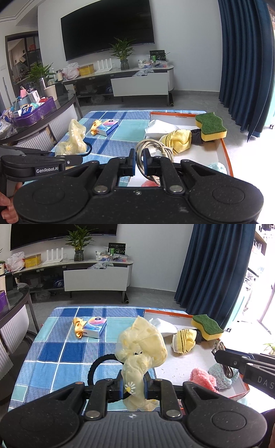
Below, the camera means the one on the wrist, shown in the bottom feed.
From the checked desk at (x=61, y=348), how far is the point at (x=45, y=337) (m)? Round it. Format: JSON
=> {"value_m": 0.08}
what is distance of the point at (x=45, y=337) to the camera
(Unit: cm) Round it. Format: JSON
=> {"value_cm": 33}
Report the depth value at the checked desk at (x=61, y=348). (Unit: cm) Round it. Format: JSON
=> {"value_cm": 31}
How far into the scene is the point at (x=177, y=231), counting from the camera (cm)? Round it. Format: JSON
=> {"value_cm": 124}
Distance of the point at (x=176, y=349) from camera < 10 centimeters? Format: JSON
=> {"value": false}
